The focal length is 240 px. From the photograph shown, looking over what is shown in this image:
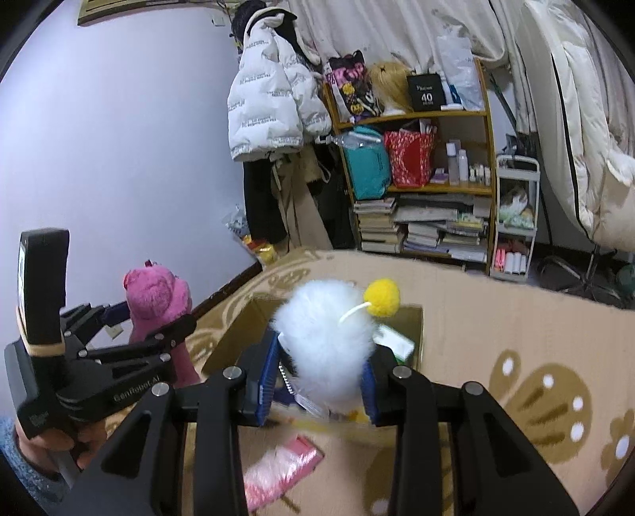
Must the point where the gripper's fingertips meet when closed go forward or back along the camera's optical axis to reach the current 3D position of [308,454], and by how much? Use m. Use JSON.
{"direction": "forward", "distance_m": 0.095}

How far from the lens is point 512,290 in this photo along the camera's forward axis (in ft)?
1.198

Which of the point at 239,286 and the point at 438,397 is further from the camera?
the point at 239,286

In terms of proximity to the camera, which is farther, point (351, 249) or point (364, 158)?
point (351, 249)

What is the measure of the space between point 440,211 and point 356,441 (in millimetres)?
1027

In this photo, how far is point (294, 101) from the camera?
2.699ft

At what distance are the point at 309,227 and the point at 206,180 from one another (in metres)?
0.616

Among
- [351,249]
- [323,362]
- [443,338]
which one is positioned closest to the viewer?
[323,362]

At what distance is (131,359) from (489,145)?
1.094 meters

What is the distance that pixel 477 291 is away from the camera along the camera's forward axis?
0.396 metres

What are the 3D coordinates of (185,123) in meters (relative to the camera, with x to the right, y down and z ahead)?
(-0.687, -0.734, 0.995)

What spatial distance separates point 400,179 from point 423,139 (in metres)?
0.213

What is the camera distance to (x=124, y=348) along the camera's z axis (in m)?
0.118

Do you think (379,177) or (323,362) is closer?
(323,362)

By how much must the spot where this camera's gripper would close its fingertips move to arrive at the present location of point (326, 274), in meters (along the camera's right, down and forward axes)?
(0.022, -0.010, 0.454)

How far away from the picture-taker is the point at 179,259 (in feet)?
3.730

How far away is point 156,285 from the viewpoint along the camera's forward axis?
16.6cm

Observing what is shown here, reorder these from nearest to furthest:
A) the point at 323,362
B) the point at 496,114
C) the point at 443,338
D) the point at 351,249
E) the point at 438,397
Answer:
1. the point at 438,397
2. the point at 323,362
3. the point at 443,338
4. the point at 496,114
5. the point at 351,249

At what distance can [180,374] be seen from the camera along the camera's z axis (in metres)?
0.162

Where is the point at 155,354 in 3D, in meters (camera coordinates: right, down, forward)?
(-0.111, 0.062, 0.132)

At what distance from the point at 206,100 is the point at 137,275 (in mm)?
1348

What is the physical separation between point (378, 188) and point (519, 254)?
0.746 meters

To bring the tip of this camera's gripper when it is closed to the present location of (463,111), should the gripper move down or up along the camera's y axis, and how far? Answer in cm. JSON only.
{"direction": "up", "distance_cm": 61.4}

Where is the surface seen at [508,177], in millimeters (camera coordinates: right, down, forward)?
(732, -329, 681)

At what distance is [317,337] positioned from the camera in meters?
0.096

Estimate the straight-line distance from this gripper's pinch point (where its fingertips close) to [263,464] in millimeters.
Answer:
237

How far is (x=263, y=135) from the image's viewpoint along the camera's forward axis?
808 millimetres
